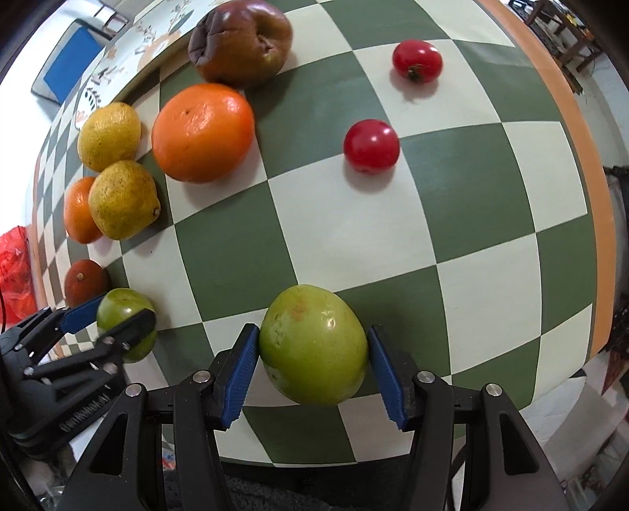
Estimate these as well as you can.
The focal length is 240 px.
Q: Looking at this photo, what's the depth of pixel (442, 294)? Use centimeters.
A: 12.1
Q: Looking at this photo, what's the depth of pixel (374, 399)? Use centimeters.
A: 13.7
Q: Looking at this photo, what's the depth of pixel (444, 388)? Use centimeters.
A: 6.3
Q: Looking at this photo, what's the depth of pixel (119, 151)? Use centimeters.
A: 12.6
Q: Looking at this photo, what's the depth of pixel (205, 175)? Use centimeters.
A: 11.4
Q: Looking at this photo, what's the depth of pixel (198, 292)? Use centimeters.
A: 15.4
